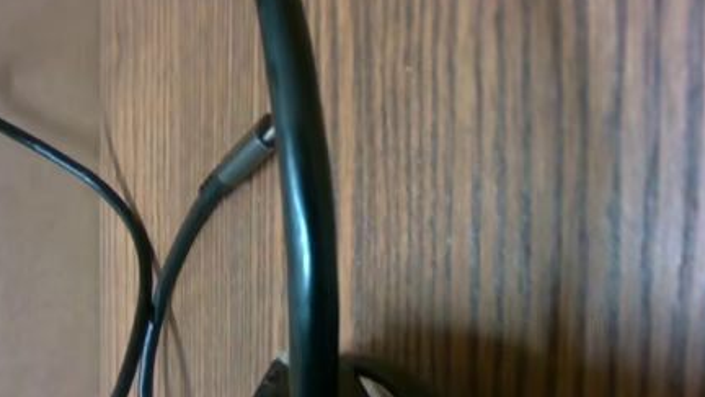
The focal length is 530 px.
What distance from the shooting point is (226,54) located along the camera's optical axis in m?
0.16

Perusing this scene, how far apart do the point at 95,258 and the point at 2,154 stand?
0.06 metres

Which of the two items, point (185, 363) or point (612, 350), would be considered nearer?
point (612, 350)

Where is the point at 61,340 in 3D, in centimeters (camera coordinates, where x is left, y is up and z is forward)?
(13.2, -6.4, 23.3)

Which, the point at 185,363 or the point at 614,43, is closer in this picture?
the point at 614,43

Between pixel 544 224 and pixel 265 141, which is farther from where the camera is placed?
pixel 265 141

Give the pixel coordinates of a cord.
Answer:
(294, 147)

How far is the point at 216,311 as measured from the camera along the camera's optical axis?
0.16 m

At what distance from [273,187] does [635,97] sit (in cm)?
9.0

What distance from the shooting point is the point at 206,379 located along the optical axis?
0.555ft

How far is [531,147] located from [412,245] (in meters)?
0.03

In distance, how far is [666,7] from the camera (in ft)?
0.24

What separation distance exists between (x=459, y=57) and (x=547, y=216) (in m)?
0.03

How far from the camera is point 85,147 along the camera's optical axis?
236 mm

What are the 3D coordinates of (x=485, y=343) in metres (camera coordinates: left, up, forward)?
(-0.024, -0.026, 0.096)

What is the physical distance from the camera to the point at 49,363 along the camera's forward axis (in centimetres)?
22.9

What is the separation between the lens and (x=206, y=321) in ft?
0.55

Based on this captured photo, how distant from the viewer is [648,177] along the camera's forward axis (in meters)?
0.08
